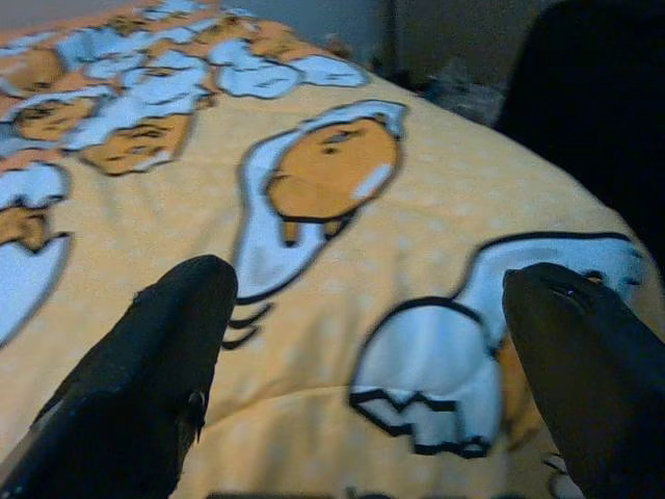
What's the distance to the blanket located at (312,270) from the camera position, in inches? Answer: Approximately 11.7 in.
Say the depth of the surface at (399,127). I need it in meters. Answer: Approximately 0.415 m.
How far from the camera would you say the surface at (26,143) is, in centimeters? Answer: Approximately 51.8 cm.
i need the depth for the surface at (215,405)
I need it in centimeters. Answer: Approximately 24.8 cm.
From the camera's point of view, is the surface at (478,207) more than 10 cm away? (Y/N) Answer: Y.
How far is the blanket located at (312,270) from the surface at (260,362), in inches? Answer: Approximately 2.8 in.
